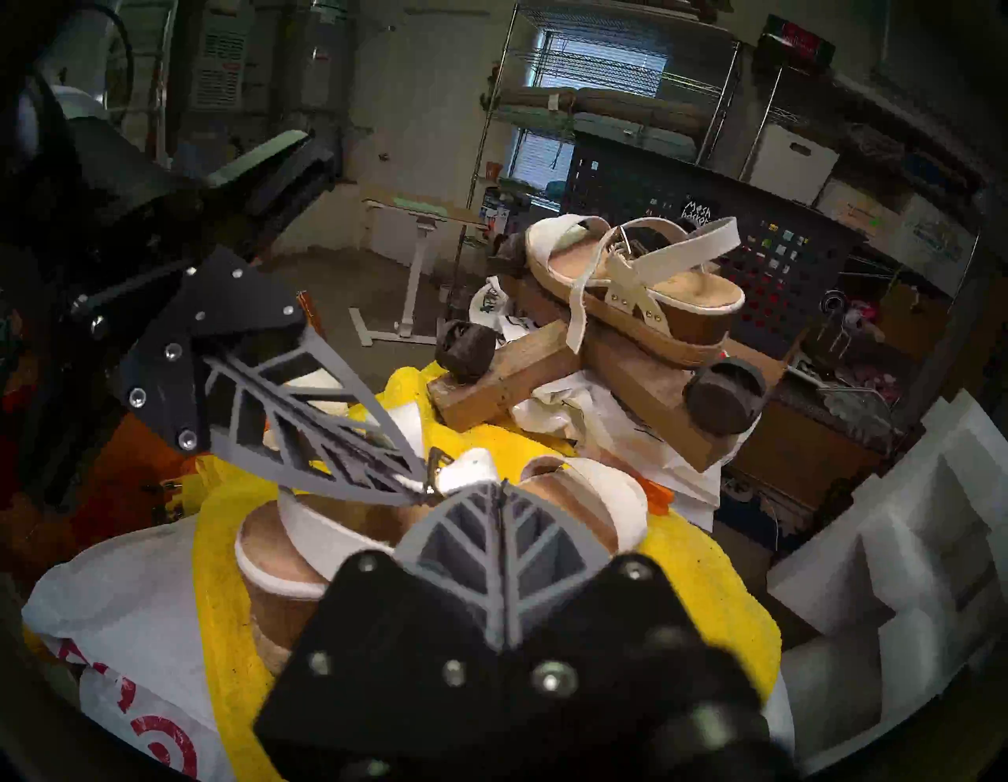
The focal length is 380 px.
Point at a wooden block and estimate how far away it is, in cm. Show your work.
Position in the image: (537, 359)
Endpoints: (494, 355), (517, 402)
Span in pixels = sqrt((517 - 494)^2 + (402 - 355)^2) = 52 px
Real span: about 4.8 cm
Distance from the camera = focal length * real span / span in pixels = 380 * 4.8 / 52 = 35.1 cm
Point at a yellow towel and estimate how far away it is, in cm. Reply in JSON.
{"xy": [726, 615], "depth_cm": 23.7}
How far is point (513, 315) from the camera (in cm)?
47.7
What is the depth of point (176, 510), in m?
0.220
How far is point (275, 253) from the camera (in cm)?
273.3
